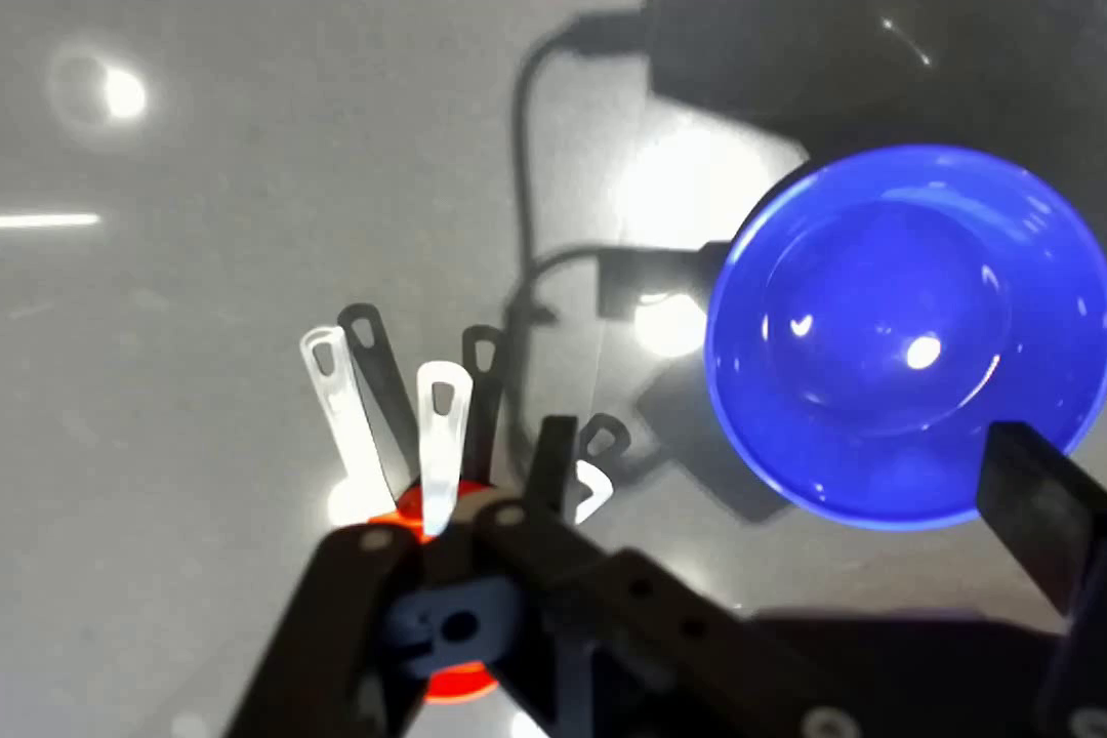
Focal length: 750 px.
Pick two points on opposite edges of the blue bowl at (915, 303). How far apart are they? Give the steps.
True size ≈ 13.9 cm
Edges: (737, 450), (1079, 215)
Size in pixels = sqrt((1079 - 737)^2 + (450 - 215)^2) = 415 px
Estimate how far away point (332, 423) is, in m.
0.310
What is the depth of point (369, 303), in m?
0.338
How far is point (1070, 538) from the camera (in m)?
0.129
